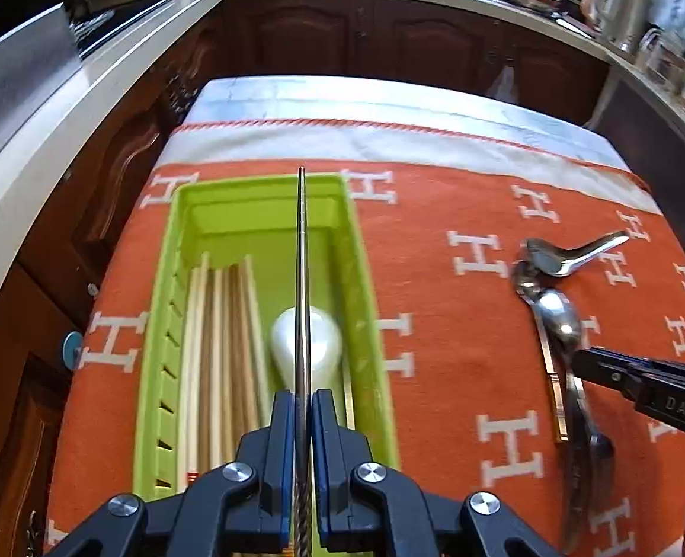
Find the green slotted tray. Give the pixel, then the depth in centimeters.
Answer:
(365, 287), 19.2 centimeters

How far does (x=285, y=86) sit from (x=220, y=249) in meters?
0.29

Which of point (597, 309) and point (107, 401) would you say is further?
point (597, 309)

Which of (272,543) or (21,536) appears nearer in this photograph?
(272,543)

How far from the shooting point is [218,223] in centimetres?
25.6

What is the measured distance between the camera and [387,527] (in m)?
0.06

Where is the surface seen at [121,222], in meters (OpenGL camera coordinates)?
(-0.251, 0.070, -0.361)

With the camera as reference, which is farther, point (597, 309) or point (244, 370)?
point (597, 309)

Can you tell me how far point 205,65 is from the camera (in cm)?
61.9

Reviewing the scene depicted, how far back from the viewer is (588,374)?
19.1 cm

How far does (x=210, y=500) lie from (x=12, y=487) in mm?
258

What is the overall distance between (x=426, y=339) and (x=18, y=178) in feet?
0.97

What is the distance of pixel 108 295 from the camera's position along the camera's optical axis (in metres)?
0.22

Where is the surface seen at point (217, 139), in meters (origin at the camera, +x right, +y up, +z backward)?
(-0.124, 0.145, -0.339)

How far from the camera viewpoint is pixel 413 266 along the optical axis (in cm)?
26.3

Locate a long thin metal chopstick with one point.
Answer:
(301, 287)

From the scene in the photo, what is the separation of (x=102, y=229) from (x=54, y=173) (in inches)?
5.06

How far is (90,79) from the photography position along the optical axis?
0.835 ft

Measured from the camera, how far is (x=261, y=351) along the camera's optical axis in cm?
20.5

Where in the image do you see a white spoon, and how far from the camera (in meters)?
(324,346), 0.197 meters
